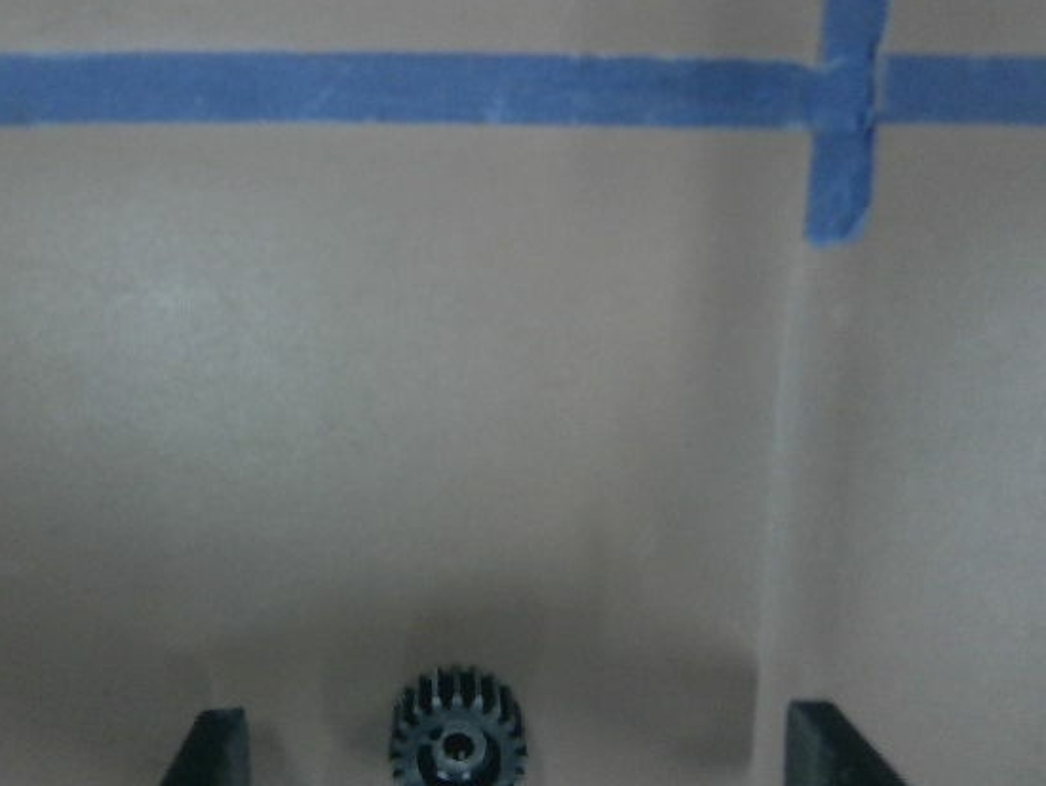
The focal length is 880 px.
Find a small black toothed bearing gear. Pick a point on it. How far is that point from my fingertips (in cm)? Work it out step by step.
Where the fingertips would meet: pixel (510, 724), depth ~ 16.0 cm
Small black toothed bearing gear: pixel (457, 729), depth ~ 14.3 cm
Ahead = object depth - fingertip depth = 14.3 - 16.0 = -1.7 cm
Right of the fingertips ~ -1.0 cm
Down from the fingertips ~ -0.6 cm
Total distance = sqrt(ahead**2 + right**2 + down**2) = sqrt((-1.7)**2 + (-1.0)**2 + (-0.6)**2) = 2.1 cm
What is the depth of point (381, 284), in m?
0.135
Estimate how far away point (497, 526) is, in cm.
14.1
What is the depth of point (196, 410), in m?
0.137
